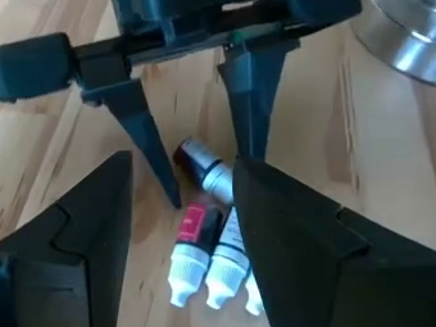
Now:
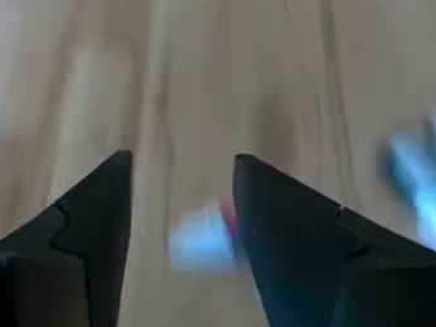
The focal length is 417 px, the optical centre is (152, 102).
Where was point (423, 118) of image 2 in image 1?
hidden
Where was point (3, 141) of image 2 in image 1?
out of view
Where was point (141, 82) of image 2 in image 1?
[45, 147]
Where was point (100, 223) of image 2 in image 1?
on the gripper
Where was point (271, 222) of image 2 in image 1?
on the gripper
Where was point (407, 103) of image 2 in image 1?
hidden
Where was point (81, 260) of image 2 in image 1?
on the gripper
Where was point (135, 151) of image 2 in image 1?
[24, 203]
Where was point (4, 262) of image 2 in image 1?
on the gripper
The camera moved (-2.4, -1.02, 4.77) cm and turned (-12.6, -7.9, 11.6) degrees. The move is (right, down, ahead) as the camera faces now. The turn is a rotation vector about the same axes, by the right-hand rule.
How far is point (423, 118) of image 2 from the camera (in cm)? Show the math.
Same point in image 1: hidden, so can't triangulate
Depth by eye ≈ 17.5 cm
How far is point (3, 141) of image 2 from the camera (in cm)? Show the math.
Same point in image 1: out of view, so can't triangulate
Depth by eye ≈ 23.4 cm
